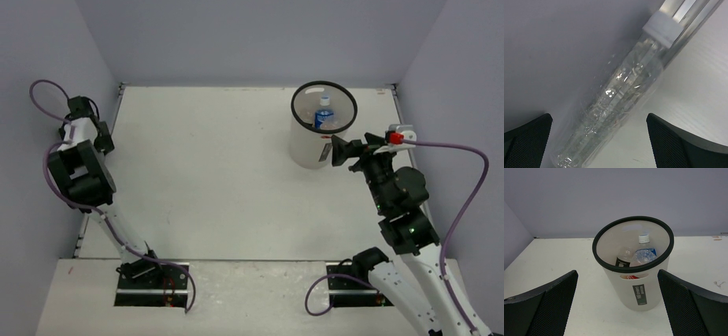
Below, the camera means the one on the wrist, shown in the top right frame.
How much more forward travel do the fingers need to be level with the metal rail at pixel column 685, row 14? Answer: 77 mm
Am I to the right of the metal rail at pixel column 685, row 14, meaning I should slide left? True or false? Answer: false
